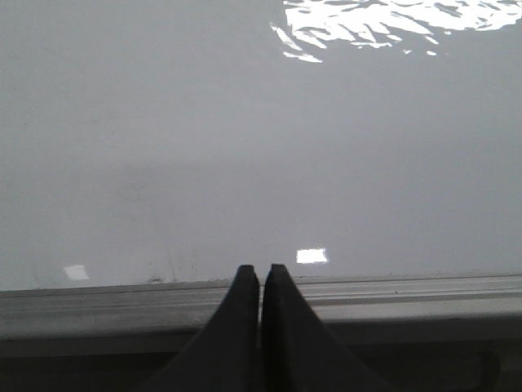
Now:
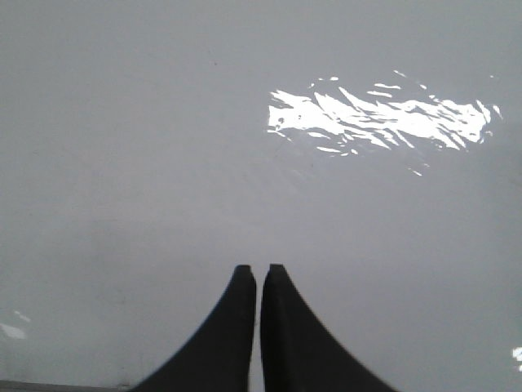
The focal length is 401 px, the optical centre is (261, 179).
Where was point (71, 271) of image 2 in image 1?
[80, 174]
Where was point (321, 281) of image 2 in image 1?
[352, 151]
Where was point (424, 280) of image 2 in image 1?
[473, 134]
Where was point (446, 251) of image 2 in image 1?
[499, 97]
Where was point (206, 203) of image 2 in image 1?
[212, 83]
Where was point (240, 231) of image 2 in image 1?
[254, 109]
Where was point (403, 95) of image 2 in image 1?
out of view
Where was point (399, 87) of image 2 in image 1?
out of view
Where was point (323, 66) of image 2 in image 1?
out of view
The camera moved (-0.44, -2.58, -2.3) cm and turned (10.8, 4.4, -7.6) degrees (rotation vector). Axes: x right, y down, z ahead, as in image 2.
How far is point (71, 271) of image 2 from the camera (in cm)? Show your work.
Same point in image 1: (80, 174)
Lens distortion: small
Without the rotation = (80, 174) rotated by (-10.8, -4.4, 7.6) degrees = (37, 224)
Parallax in y = 224 - 271 = -47 px
Pixels from centre = 224 - 179 = 45 px
Depth = (focal length × move down - pixels from centre × move ahead) / parallax = (401 × (-2.58) - 45 × (-2.3)) / (-47) = (-1034.58 - (-103.5)) / (-47) = -931.08 / (-47) = 19.8 cm
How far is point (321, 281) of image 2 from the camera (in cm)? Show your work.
Same point in image 1: (352, 151)
Lens distortion: small
Without the rotation = (352, 151) rotated by (-10.8, -4.4, 7.6) degrees = (319, 237)
Parallax in y = 237 - 281 = -44 px
Pixels from centre = 237 - 179 = 58 px
Depth = (focal length × move down - pixels from centre × move ahead) / parallax = (401 × (-2.58) - 58 × (-2.3)) / (-44) = (-1034.58 - (-133.4)) / (-44) = -901.18 / (-44) = 20.5 cm
